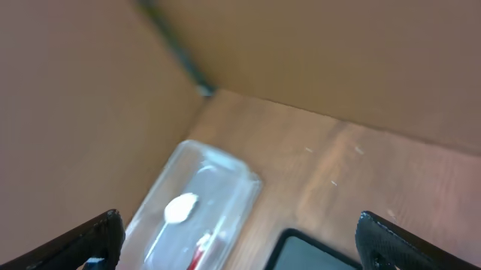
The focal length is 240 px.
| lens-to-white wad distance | 57 centimeters |
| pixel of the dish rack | Can't see any dish rack |
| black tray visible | Yes |
